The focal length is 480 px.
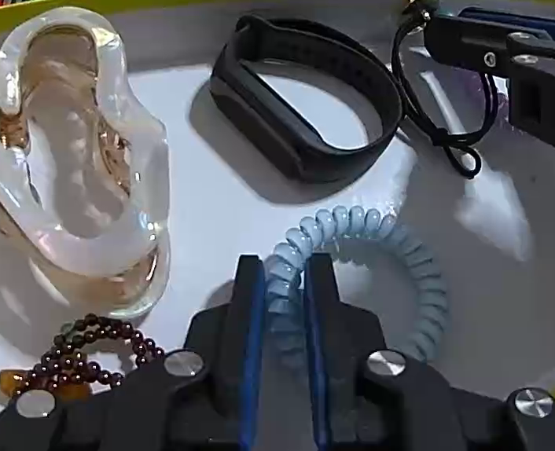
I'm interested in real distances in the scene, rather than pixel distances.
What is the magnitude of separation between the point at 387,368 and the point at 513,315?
3.35 inches

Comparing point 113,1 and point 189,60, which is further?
point 189,60

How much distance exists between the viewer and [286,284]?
130 millimetres

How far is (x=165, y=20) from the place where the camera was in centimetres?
14.8

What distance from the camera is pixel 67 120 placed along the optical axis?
0.147m

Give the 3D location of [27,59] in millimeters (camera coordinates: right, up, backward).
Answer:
(-73, 46, -121)

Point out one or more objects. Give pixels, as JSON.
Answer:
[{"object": "pale blue coil hair tie", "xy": [391, 257]}]

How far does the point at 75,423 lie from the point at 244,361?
0.032 meters

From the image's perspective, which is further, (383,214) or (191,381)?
(383,214)

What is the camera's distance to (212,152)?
151 millimetres

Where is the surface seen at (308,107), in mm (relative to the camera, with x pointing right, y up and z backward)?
(11, 41, -165)

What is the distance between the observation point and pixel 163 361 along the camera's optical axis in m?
0.083

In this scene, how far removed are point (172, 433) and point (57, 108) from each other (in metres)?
0.119

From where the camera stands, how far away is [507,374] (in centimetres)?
13.5

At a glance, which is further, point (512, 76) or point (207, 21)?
point (207, 21)

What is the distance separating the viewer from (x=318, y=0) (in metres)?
0.159

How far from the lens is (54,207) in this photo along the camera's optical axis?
13.5 centimetres

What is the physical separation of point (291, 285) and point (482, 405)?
0.212ft
